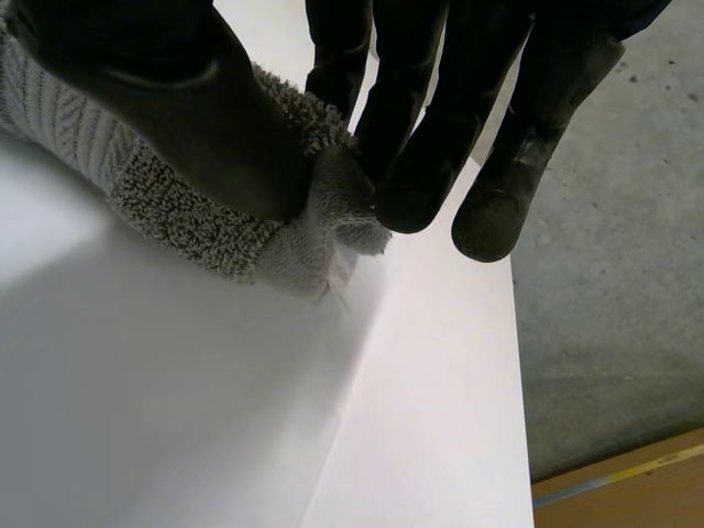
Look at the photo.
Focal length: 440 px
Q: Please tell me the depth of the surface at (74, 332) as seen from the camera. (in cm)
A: roughly 12.1cm
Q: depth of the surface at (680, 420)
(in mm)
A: roughly 779mm
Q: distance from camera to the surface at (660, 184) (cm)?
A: roughly 60.0cm
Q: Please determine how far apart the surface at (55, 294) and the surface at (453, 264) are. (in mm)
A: roughly 277mm
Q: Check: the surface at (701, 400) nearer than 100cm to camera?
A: yep
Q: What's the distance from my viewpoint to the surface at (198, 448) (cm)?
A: roughly 13.0cm
